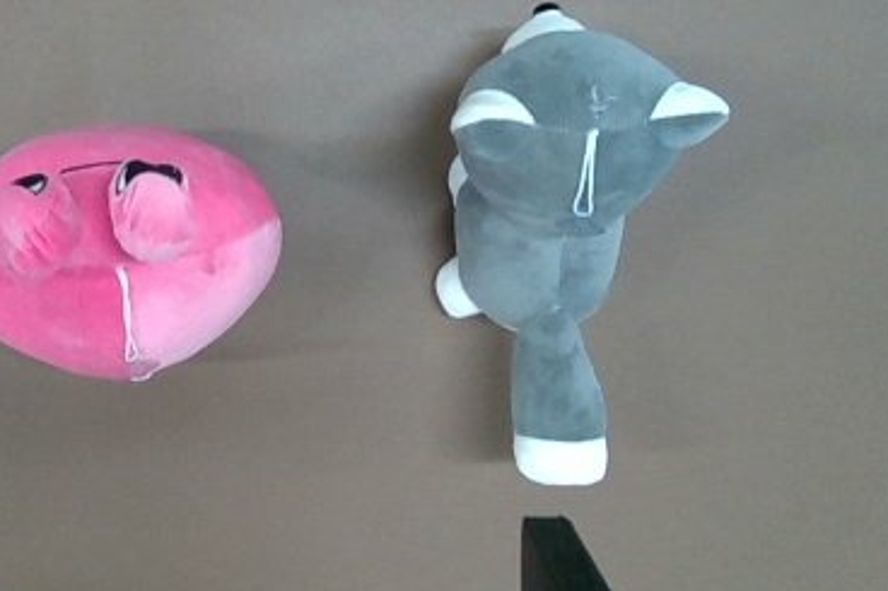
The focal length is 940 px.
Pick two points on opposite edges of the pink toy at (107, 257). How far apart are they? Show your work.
True span ~ 14.3 cm
Edges: (64, 367), (159, 129)
Span in the image = sqrt((159 - 64)**2 + (367 - 129)**2) = 256 px
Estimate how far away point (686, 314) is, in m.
0.636
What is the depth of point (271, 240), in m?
0.551
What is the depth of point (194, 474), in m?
0.638
